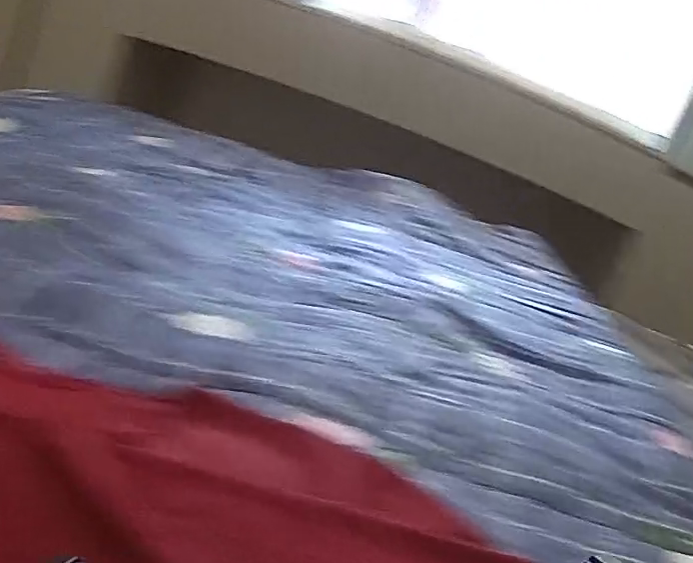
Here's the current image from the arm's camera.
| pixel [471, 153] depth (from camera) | 180 cm. |
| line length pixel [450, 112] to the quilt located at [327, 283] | 119 cm. |
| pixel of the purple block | Purple block not found. |
